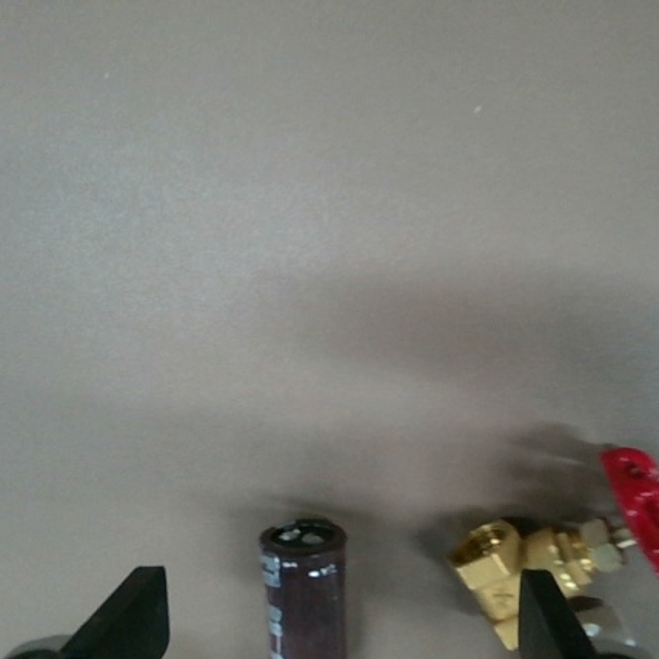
Question: Is the brass valve located at [490, 561]'s pixel x-coordinate greater than half the image width?
A: yes
B: no
Answer: A

Question: With respect to the brass valve located at [490, 561], does a rightward slide of the gripper in the camera image move it toward it or away from it?
A: toward it
B: away from it
Answer: A

